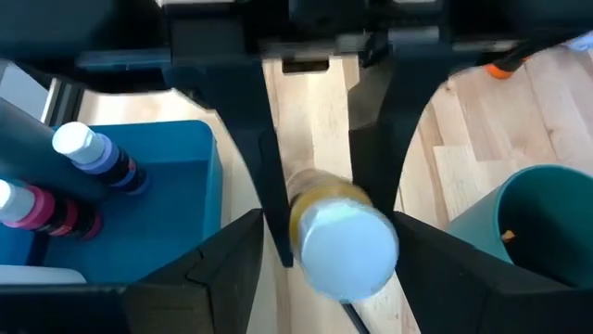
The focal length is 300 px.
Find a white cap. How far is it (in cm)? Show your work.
Position in the image: (77, 143)
Edge pixels: (70, 158), (87, 127)
Apparent size = √((87 - 70)² + (158 - 127)²) = 35 px
Physical size ≈ 2.6 cm
Distance from the camera = focal length · physical size / apparent size = 300 · 2.6 / 35 = 22.3 cm
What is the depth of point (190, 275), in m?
0.062
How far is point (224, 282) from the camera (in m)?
0.067
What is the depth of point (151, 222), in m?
0.302
